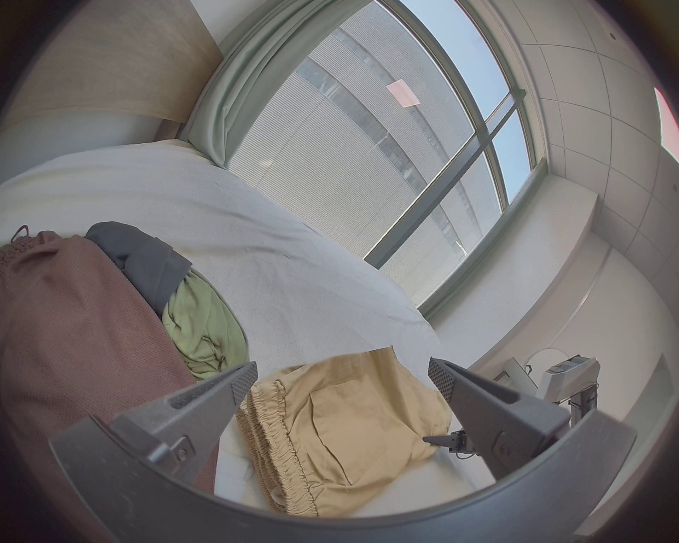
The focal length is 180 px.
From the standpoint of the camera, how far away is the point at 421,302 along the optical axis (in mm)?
2078

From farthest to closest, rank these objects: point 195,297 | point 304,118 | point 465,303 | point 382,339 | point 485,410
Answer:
point 465,303 → point 304,118 → point 382,339 → point 195,297 → point 485,410

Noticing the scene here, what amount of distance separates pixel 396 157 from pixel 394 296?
3.300 feet

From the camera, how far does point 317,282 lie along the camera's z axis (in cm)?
54.8

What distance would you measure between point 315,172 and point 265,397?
1.236 metres

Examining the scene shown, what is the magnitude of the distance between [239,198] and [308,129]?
0.691 m

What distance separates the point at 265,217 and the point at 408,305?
1106 mm

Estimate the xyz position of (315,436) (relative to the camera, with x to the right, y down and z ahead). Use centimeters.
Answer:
(-2.8, 19.7, 17.2)

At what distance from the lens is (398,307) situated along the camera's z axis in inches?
40.28

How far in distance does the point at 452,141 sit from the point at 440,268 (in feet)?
4.269

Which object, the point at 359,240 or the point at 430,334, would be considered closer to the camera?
the point at 430,334

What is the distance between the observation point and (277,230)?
2.109 feet

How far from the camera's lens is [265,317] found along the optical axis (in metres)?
0.301

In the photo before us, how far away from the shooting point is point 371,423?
237mm

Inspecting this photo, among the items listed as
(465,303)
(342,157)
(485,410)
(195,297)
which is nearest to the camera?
(485,410)

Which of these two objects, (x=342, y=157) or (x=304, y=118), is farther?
(x=342, y=157)

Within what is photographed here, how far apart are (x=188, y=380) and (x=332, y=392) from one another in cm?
19.1

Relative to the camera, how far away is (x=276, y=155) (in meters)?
0.969

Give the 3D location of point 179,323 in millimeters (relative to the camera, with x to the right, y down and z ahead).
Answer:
(-175, 56, 157)

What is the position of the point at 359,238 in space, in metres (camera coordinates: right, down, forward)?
(0.170, -0.280, 1.506)

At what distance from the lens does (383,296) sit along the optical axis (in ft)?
3.153

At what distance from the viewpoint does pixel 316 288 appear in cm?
51.4

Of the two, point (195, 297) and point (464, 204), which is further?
point (464, 204)
